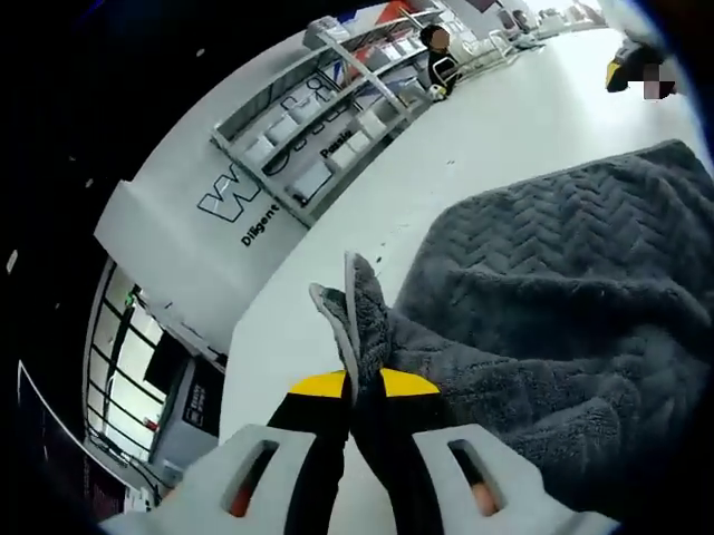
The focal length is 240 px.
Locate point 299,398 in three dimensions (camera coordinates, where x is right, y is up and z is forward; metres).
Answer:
(-0.024, -0.052, 0.082)

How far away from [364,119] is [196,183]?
1.897m

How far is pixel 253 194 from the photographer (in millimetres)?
2225

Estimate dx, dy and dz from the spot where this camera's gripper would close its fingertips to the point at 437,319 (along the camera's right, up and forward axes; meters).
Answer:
(0.066, 0.008, 0.061)

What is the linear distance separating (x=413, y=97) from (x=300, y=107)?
4.313 ft

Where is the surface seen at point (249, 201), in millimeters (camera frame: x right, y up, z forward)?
(-1169, 697, 2220)

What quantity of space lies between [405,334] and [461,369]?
51 mm

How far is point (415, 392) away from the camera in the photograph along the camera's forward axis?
0.271ft

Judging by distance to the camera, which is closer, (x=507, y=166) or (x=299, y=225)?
(x=507, y=166)

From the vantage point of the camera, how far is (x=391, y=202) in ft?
1.485

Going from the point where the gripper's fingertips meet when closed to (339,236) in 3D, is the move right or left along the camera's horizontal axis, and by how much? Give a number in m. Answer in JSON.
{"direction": "left", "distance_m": 0.047}

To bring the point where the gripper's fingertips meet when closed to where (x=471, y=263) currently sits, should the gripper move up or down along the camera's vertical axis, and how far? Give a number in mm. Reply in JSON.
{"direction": "up", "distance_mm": 54}

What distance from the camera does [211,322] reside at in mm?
2089

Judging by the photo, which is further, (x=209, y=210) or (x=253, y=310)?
(x=209, y=210)

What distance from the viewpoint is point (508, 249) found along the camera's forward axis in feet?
0.553

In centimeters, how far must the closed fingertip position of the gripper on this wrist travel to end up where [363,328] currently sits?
1.8

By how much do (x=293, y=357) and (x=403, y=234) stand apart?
246 millimetres

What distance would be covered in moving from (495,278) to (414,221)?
19.4cm

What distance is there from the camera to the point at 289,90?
82.41 inches

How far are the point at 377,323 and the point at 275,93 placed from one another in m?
2.664

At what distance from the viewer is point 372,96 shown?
2418 millimetres

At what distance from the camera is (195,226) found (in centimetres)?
200.5

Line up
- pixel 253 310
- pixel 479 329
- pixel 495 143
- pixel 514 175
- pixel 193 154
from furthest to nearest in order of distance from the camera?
pixel 193 154 > pixel 253 310 > pixel 495 143 > pixel 514 175 > pixel 479 329

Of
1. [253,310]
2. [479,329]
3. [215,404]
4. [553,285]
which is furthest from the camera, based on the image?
[215,404]

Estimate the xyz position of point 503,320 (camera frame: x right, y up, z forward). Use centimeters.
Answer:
(10.1, -3.8, 14.3)

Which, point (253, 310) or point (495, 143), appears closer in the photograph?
point (495, 143)

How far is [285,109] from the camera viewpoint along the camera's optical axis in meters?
2.145
